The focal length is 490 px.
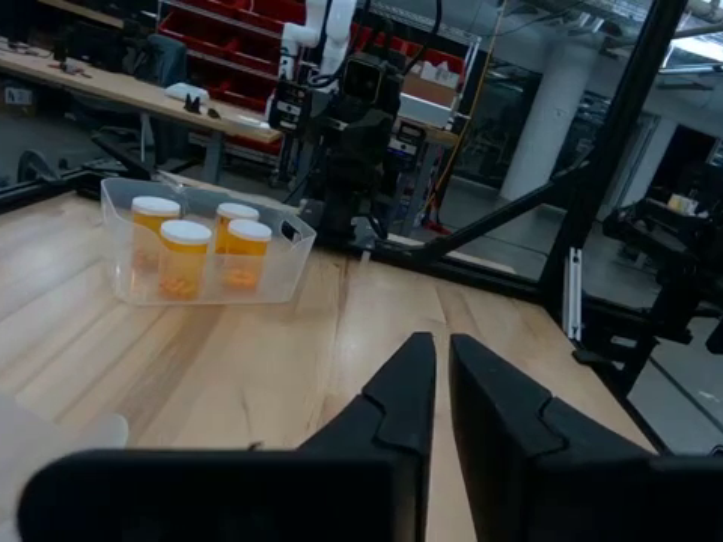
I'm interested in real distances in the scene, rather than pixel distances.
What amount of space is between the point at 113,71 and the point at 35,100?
1.276 metres

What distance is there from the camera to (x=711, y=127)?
4318 millimetres

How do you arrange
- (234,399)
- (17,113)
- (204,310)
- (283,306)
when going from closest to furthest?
(234,399), (204,310), (283,306), (17,113)

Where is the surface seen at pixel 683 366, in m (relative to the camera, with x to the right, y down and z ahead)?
(1.769, 0.527, 2.520)

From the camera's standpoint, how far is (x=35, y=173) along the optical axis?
0.683 metres

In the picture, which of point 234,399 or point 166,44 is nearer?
point 234,399

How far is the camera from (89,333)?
0.405 meters

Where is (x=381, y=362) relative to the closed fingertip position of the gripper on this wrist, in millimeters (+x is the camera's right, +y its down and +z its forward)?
(2, 71, 377)

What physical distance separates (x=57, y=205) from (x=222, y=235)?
0.822 feet

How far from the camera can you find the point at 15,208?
59.7cm

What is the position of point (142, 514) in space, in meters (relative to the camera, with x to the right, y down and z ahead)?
(-0.016, 0.018, 0.036)

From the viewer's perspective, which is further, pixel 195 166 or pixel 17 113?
pixel 17 113

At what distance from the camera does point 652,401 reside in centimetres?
206.0

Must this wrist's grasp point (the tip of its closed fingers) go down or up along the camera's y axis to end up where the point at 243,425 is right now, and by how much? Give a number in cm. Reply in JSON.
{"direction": "down", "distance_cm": 8.9}

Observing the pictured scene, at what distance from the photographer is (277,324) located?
499 millimetres

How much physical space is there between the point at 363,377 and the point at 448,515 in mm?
158

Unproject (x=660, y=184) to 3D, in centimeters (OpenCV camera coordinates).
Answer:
(284.7, -82.6, 439.8)

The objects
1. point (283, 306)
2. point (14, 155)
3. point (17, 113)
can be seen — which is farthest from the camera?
point (17, 113)

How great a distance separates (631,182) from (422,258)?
458.5cm

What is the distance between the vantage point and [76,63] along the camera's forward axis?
2.719 meters

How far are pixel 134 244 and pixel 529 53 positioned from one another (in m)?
4.932

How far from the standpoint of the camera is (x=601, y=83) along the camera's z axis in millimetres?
4497

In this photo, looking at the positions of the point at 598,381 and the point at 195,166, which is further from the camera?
the point at 195,166

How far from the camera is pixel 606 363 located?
601 mm

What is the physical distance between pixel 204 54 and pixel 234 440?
12.864ft

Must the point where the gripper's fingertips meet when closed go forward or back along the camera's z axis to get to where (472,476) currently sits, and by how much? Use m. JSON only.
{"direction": "back", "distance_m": 0.025}

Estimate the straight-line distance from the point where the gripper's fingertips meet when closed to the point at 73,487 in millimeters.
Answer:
82
